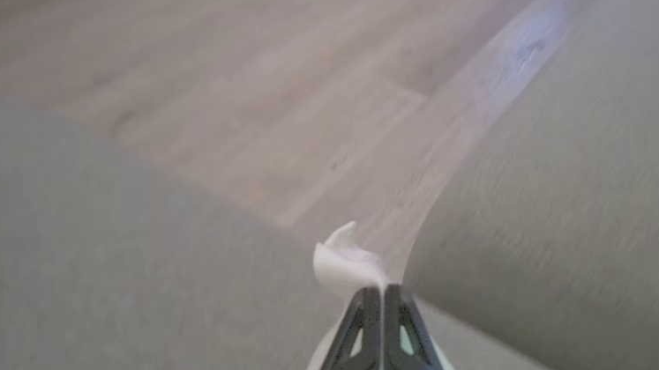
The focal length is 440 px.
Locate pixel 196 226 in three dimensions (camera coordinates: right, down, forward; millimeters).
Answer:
(-84, 27, 287)

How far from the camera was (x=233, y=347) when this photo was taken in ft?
0.69

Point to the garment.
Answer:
[345,260]

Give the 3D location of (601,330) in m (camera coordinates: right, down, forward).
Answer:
(0.187, 0.098, 0.268)

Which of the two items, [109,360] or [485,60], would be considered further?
[485,60]

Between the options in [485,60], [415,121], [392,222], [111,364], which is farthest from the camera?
[485,60]

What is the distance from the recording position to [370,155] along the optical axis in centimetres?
89.3

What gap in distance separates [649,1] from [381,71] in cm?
63.1

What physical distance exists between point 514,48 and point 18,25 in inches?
53.17

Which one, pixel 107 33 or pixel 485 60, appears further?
pixel 107 33

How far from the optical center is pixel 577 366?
0.28 metres

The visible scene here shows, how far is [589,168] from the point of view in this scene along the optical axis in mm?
325

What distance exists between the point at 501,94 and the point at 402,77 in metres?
0.24

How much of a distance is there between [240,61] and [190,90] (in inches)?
6.25

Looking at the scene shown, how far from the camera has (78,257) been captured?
0.842ft

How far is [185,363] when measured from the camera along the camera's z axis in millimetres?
201

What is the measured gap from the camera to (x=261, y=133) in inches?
37.51

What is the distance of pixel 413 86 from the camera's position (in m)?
1.07
